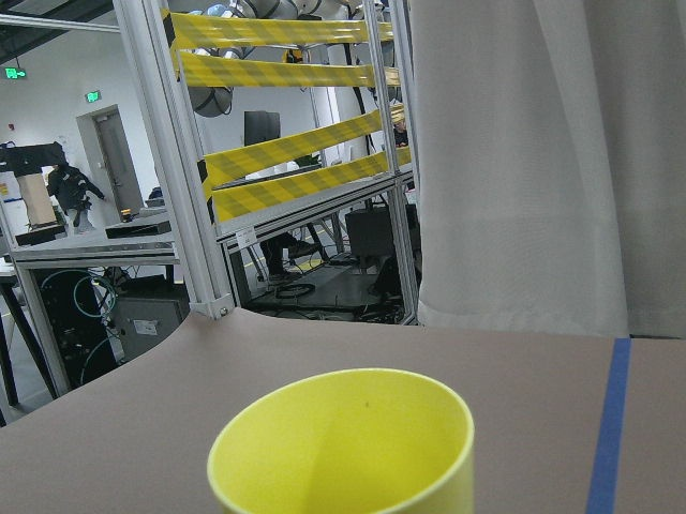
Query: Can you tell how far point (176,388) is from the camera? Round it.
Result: 43 centimeters
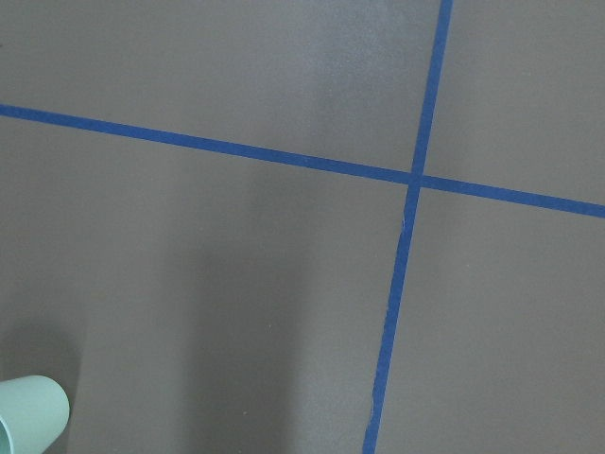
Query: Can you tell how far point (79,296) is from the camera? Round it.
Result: 37 centimeters
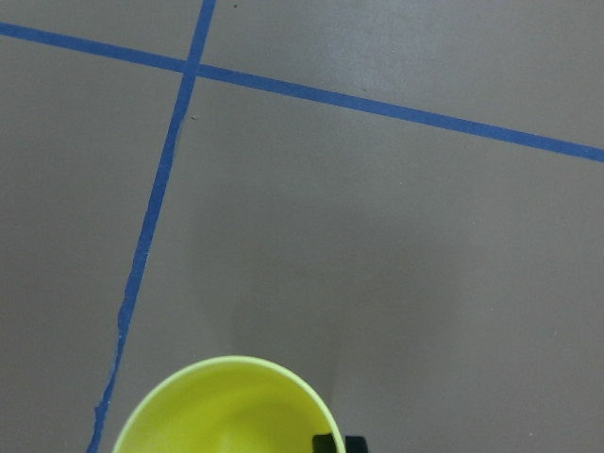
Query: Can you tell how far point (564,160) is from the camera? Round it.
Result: 33 centimeters
